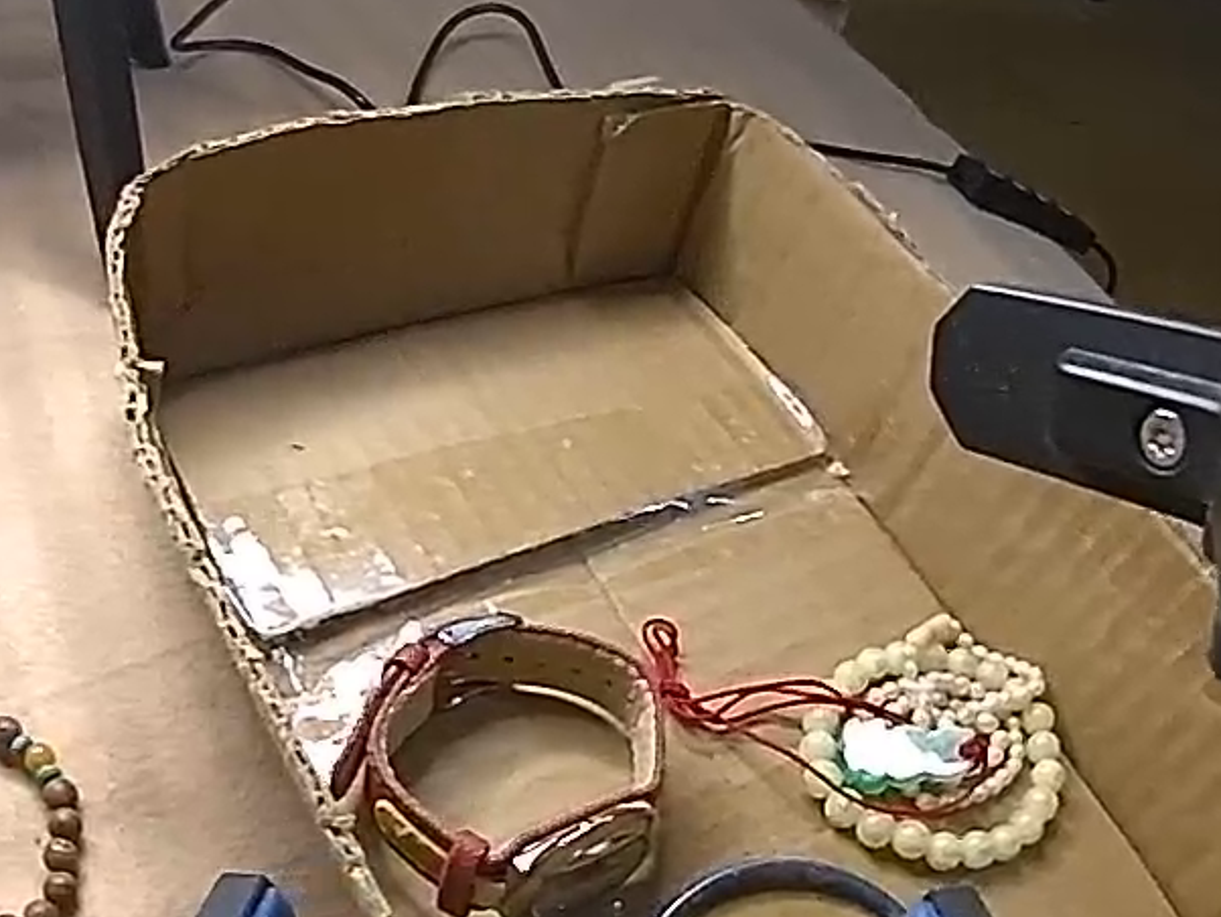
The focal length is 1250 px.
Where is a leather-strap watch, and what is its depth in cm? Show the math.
Location: (587, 851)
Opposite edges: (353, 734), (657, 815)
Apparent span = sqrt((657 - 353)^2 + (815 - 734)^2) = 315 px
Actual span: about 5.5 cm
Depth = focal length * actual span / apparent span = 1250 * 5.5 / 315 = 21.8 cm
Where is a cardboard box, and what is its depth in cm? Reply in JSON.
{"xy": [599, 366], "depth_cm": 31.6}
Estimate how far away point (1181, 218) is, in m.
1.19
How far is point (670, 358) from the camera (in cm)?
32.4
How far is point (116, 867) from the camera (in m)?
0.22
